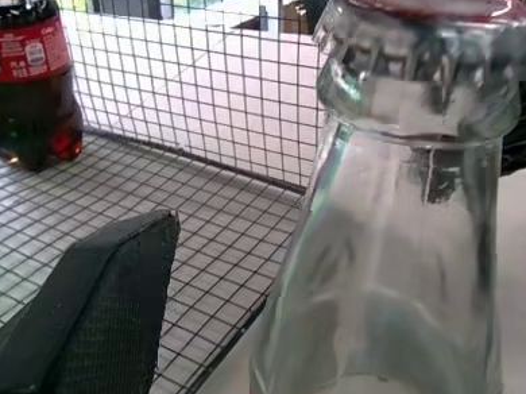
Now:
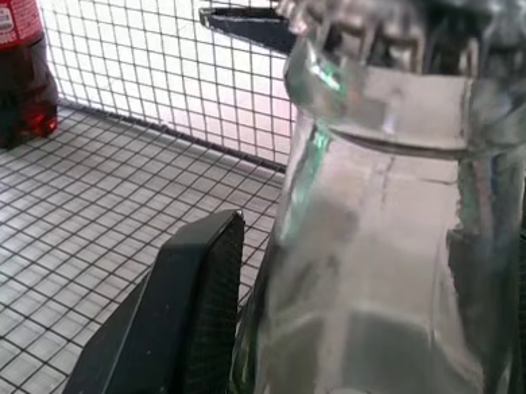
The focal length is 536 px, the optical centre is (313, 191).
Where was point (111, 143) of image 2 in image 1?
[131, 165]
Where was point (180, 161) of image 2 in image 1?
[195, 181]
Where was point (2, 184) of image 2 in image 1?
[31, 203]
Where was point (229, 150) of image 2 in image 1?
[242, 170]
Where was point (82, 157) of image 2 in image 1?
[105, 178]
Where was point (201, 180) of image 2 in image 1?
[215, 198]
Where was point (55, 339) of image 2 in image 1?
hidden
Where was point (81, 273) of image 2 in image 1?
hidden
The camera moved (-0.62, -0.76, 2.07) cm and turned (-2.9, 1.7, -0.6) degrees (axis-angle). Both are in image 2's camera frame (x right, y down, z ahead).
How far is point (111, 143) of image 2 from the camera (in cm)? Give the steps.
In image 1: (131, 165)
Lens distortion: small
With the camera's turn undone = (131, 165) rotated by (2.9, -1.7, 0.6) degrees = (113, 135)
Shift in y = 135 - 143 = -8 px, too small to triangulate
Estimated depth ~ 36.3 cm
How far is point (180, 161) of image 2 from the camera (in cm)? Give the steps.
In image 1: (195, 181)
Lens distortion: small
With the camera's turn undone = (195, 181) rotated by (2.9, -1.7, 0.6) degrees = (178, 152)
Shift in y = 152 - 161 = -9 px, too small to triangulate
Estimated depth ~ 35.1 cm
